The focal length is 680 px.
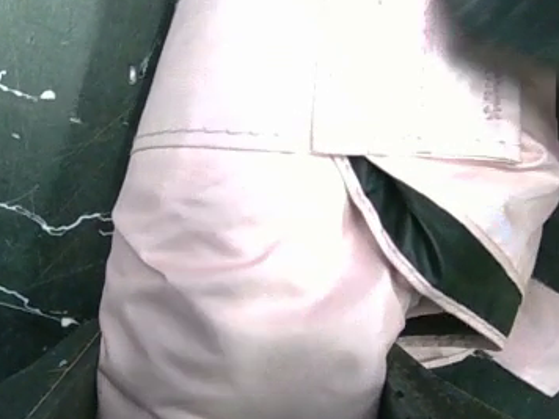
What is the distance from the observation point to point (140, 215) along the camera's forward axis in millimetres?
110

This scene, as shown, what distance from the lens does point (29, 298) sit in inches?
5.48

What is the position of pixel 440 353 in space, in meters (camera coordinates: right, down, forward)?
(0.029, 0.026, 0.123)

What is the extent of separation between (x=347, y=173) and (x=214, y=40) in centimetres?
3.0

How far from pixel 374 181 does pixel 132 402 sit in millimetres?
54

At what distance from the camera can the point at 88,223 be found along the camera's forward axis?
0.467 feet

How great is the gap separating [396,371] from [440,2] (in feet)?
0.19

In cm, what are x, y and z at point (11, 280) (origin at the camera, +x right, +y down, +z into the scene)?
(-5.6, 1.5, 13.7)

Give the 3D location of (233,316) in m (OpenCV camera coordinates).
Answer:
(-0.007, 0.016, 0.103)

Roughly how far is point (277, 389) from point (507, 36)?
0.205 ft

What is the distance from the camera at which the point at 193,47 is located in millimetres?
112

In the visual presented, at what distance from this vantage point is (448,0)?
0.11 metres

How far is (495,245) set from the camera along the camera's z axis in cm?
10.9

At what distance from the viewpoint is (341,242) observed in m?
0.11

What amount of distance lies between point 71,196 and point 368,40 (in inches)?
2.74

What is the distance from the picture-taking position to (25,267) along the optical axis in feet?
0.45

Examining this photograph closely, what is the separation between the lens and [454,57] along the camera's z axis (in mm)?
107

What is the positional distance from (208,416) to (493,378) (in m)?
0.12
